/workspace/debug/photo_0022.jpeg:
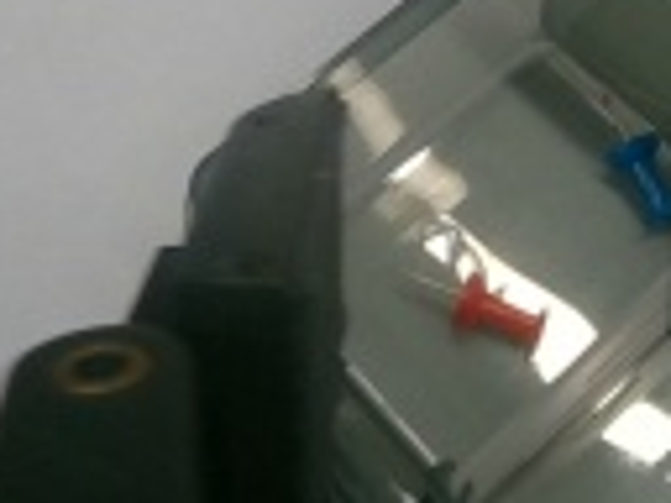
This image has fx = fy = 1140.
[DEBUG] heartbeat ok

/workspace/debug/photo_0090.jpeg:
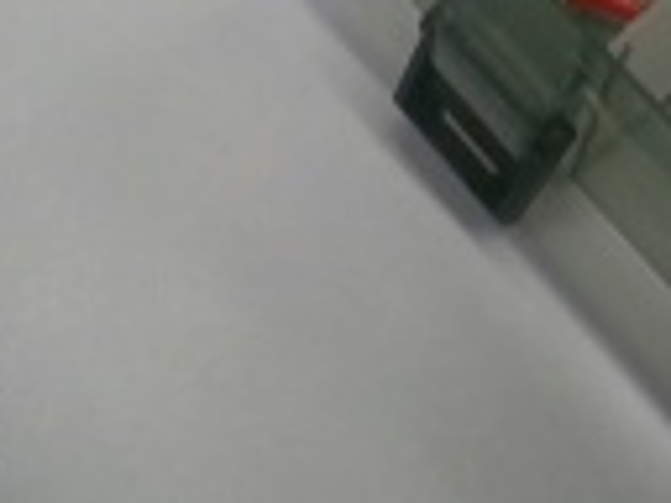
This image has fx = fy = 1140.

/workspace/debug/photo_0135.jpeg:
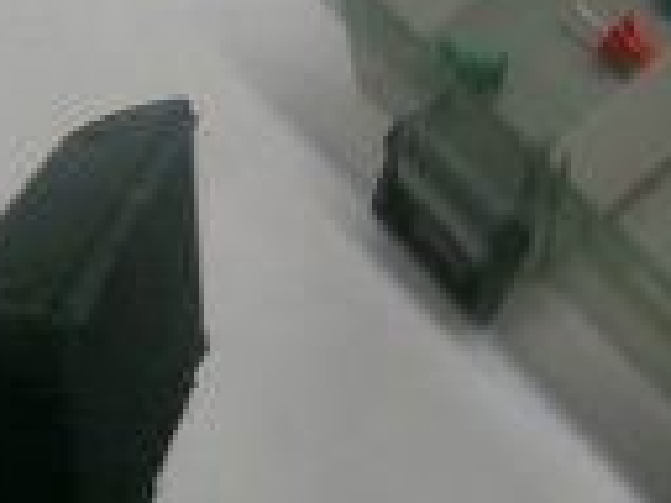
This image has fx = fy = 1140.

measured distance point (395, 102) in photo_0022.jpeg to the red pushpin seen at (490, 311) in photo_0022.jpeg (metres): 0.035
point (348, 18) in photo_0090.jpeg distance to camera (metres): 0.186
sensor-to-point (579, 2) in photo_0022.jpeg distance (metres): 0.164
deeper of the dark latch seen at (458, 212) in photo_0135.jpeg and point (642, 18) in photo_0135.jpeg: point (642, 18) in photo_0135.jpeg
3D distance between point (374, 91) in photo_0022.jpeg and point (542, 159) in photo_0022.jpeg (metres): 0.036
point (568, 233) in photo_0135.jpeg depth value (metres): 0.153
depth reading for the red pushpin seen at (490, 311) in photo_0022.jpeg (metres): 0.172
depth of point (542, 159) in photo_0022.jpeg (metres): 0.180
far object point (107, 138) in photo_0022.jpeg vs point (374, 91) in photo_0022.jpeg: point (107, 138) in photo_0022.jpeg
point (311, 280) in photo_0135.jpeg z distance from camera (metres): 0.190
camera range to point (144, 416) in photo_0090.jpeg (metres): 0.166
